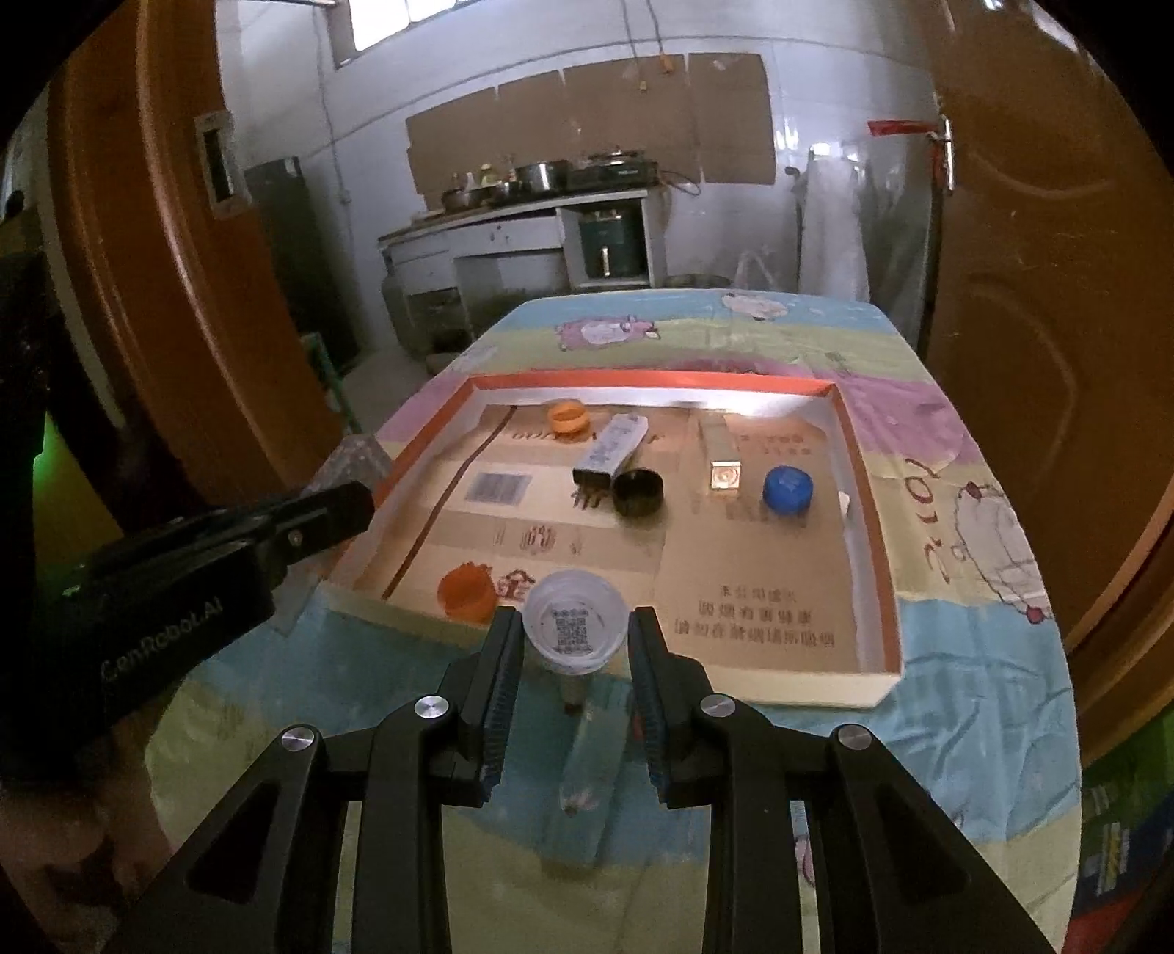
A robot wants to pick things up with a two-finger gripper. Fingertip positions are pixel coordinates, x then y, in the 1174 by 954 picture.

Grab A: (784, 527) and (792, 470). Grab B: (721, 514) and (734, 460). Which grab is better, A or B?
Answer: A

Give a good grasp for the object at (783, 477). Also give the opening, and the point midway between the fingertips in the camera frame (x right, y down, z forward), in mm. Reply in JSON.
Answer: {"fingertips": [[772, 537], [789, 460]], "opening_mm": 69, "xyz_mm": [118, -5, 246]}

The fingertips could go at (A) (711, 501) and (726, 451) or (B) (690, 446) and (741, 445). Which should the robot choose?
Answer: B

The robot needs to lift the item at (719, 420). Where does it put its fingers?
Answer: [[687, 455], [747, 452]]

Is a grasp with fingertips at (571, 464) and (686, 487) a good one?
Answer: Yes

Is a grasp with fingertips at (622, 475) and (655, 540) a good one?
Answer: No

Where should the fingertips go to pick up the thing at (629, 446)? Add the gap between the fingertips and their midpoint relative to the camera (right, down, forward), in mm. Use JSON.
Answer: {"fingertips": [[570, 466], [648, 461]], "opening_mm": 51, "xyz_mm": [20, -26, 291]}

